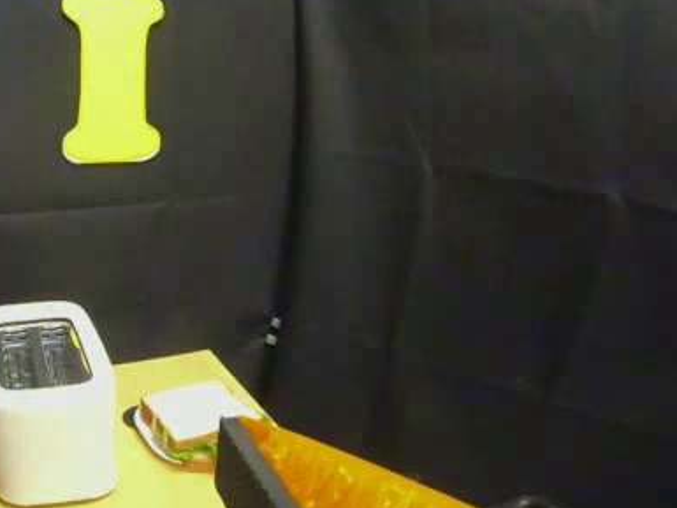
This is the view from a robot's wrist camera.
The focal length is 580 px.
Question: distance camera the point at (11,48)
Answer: 70.4 cm

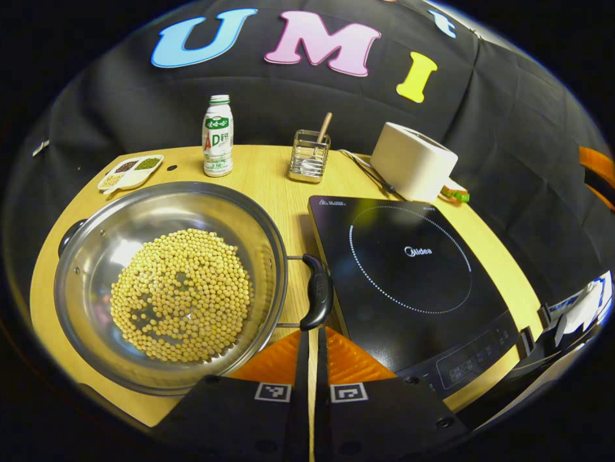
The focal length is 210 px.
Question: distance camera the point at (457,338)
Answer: 15.3 cm

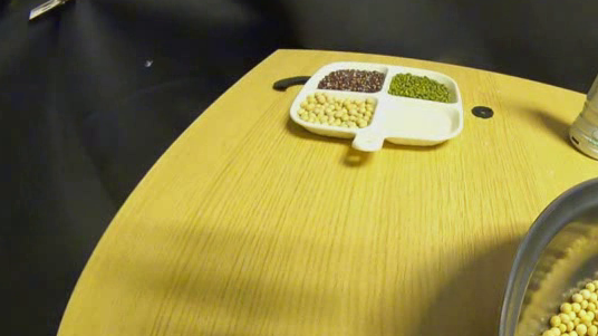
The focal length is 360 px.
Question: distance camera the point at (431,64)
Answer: 47.7 cm

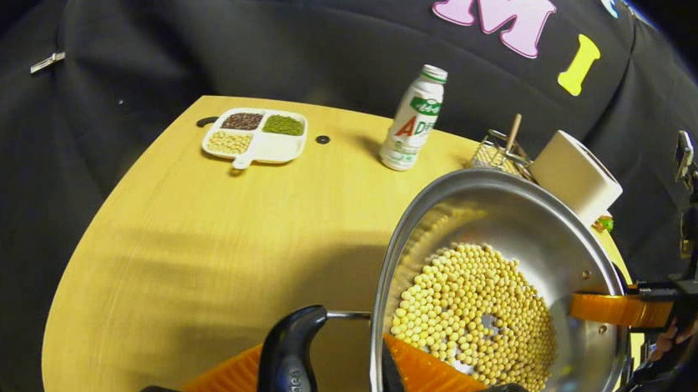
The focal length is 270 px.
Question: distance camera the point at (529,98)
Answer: 66.3 cm

